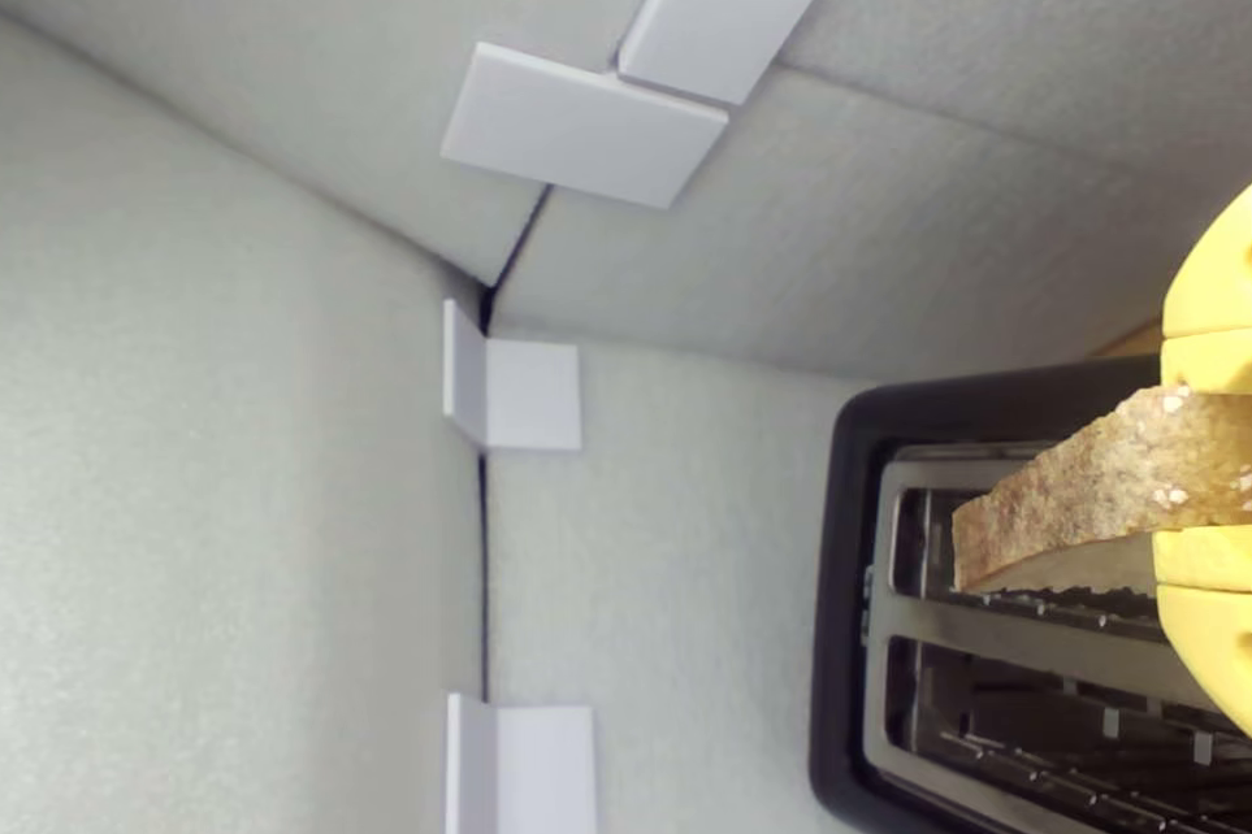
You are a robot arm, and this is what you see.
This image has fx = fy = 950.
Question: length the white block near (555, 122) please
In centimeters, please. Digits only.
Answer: 12.1

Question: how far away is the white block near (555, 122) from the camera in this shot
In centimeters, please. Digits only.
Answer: 45.5

